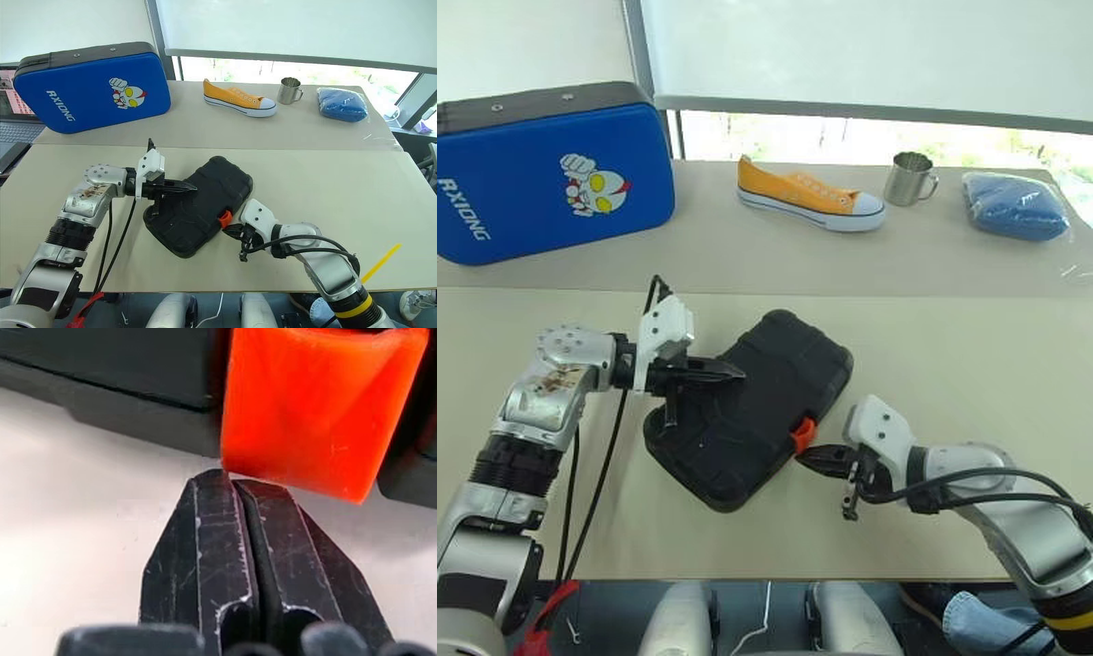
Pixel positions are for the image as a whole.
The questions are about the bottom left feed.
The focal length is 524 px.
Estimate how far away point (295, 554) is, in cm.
6.9
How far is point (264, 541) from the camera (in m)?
0.07
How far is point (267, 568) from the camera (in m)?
0.07
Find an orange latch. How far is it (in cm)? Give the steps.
Position in the image: (320, 405)
Edges: (226, 374), (403, 408)
Size in the image = √((403 − 226)² + (408 − 374)²) = 180 px
True size ≈ 2.8 cm
Distance = focal length × true size ÷ size in the image = 524 × 2.8 ÷ 180 = 8.2 cm
